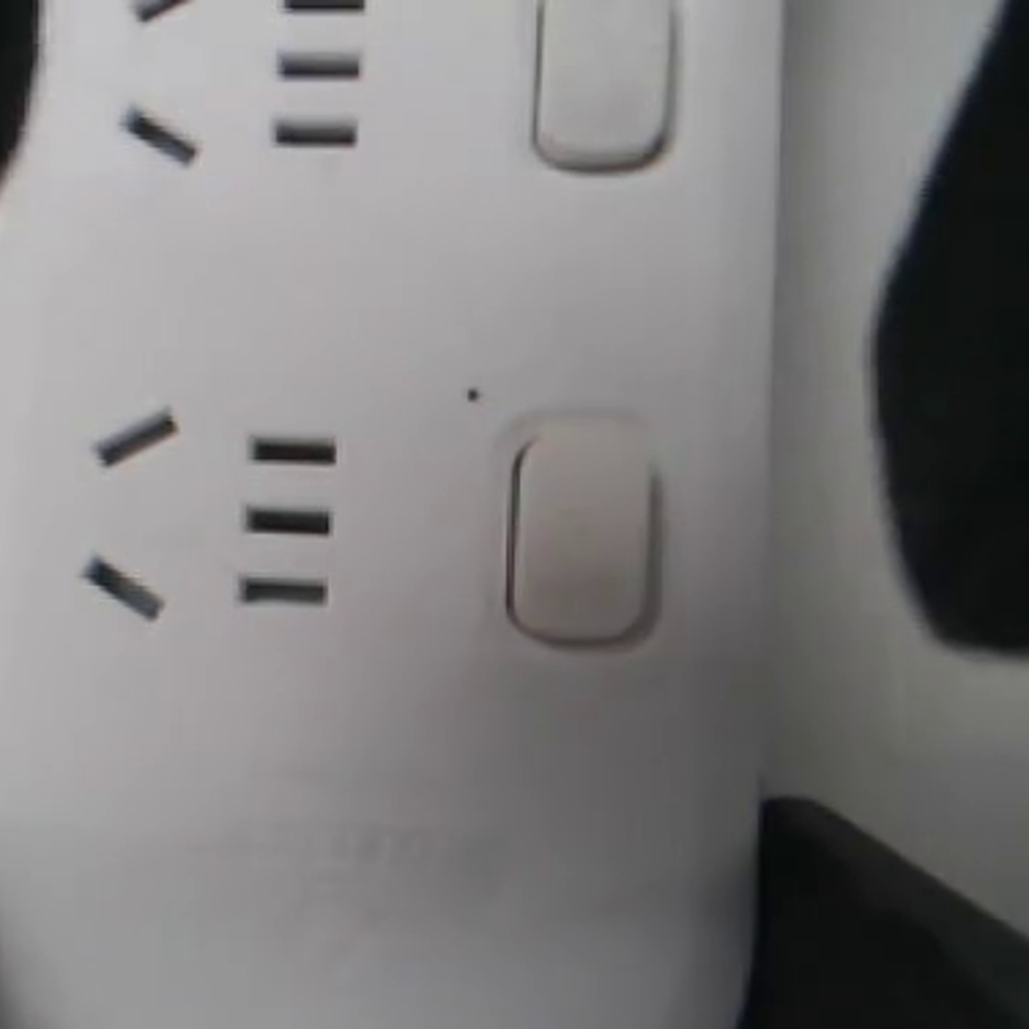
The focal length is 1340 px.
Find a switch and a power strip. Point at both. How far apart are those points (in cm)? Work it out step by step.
Switch: pixel (606, 56), depth ≈ 12.0 cm
Power strip: pixel (351, 805), depth ≈ 11.1 cm
Offset across the image ≈ 6.9 cm
Depth offset = 12.0 - 11.1 = 0.9 cm
Distance = √(offset across the image² + depth offset²) = √(6.9² + 0.9²) = 7.0 cm
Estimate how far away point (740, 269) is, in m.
0.12
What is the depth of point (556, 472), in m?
0.11
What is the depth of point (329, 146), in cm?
12.2
